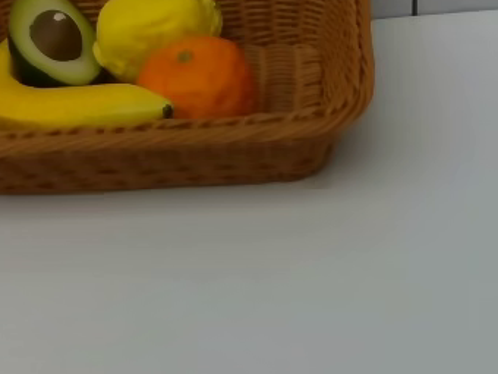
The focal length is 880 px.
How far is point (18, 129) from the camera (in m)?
0.549
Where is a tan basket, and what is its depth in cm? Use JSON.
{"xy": [296, 6], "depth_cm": 63.3}
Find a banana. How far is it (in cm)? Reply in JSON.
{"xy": [6, 104], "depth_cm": 55.3}
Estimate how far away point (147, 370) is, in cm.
47.4
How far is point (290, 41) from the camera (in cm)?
64.5
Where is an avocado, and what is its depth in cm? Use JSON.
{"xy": [51, 35], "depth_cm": 57.4}
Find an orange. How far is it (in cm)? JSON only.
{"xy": [201, 72], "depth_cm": 53.2}
